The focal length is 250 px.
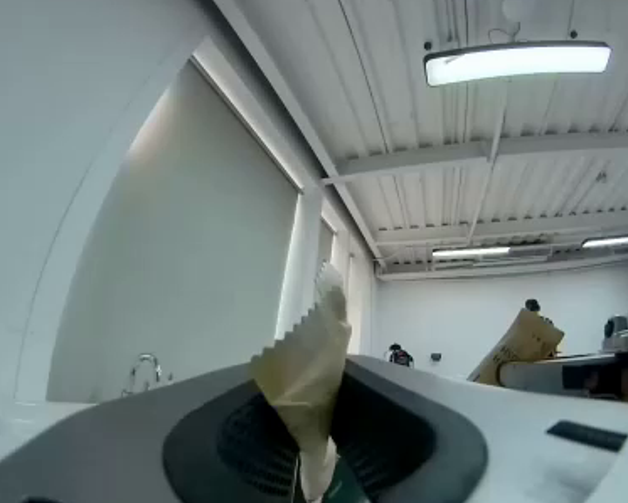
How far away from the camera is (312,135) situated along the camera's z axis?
1946 mm

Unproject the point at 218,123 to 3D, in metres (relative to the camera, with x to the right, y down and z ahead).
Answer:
(-0.611, -0.801, 1.438)

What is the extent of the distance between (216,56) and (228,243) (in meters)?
1.14

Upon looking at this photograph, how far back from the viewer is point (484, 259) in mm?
4250

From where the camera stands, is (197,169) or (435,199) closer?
(197,169)

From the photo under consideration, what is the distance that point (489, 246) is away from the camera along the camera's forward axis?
11.622 ft

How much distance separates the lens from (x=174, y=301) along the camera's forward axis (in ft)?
3.77

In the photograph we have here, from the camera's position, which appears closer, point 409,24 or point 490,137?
point 409,24

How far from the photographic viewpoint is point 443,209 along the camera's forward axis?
10.499 ft

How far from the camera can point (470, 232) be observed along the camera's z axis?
321.3cm

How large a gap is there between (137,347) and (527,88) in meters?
2.94

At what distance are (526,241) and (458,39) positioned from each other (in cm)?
393.0

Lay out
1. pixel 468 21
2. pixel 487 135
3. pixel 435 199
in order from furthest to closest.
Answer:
pixel 435 199
pixel 487 135
pixel 468 21

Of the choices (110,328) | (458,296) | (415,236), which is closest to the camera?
(110,328)

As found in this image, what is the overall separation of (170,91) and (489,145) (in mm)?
2493

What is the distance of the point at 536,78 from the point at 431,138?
39.76 inches

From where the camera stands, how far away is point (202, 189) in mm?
1345

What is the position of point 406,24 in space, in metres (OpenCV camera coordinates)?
(0.566, -1.378, 1.158)

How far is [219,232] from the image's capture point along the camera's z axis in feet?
4.82

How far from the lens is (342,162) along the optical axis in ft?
8.23

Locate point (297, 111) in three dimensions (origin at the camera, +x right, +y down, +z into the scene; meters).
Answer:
(-0.129, -1.039, 1.730)

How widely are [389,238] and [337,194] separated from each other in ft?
4.64

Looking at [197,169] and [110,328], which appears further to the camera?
[197,169]
